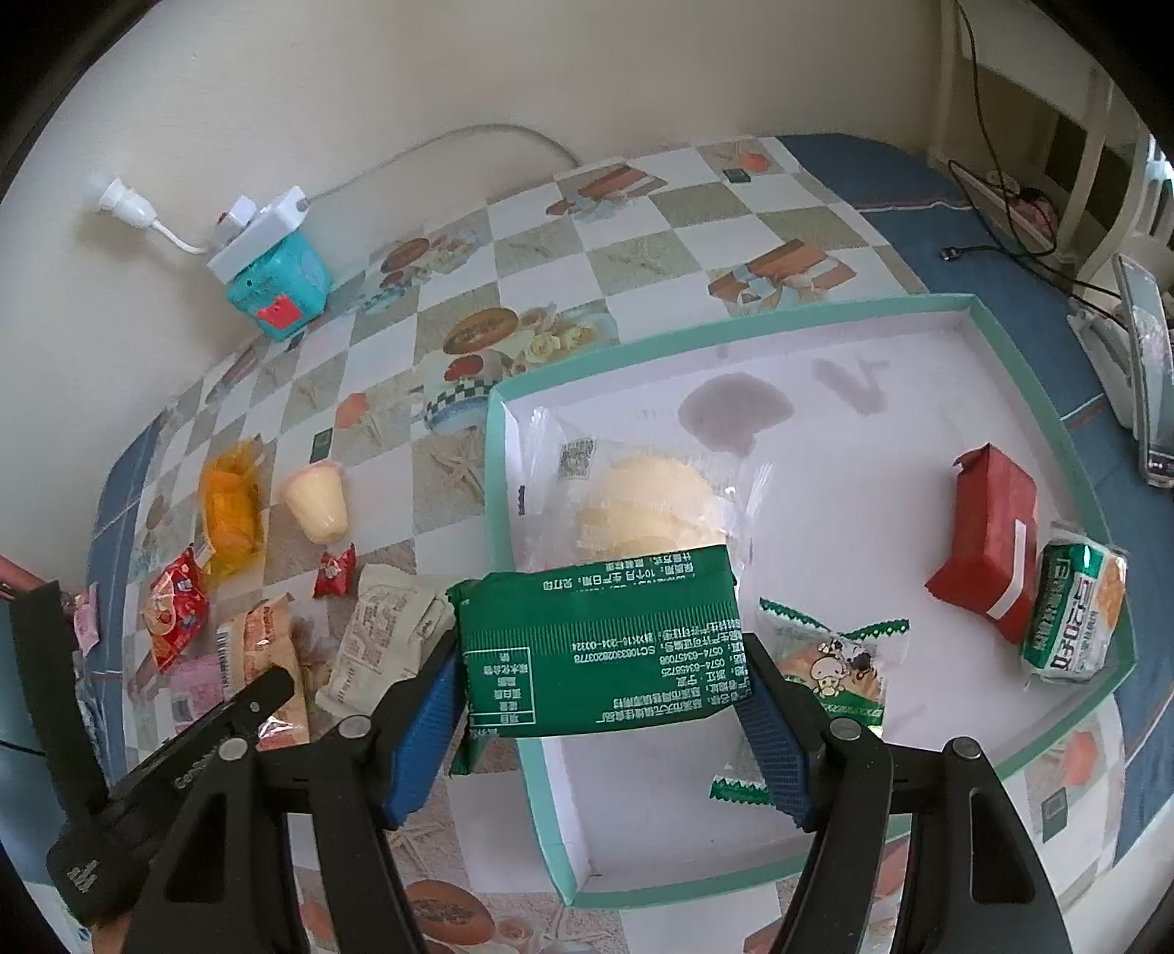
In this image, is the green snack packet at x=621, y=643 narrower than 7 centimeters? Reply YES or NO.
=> YES
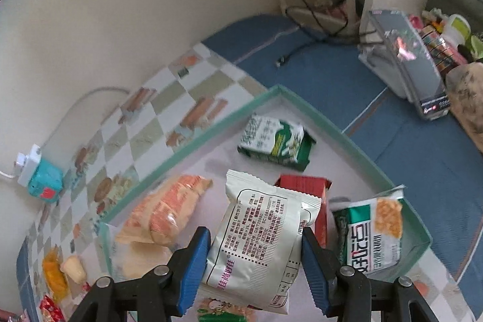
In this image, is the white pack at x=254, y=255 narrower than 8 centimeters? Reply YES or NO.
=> YES
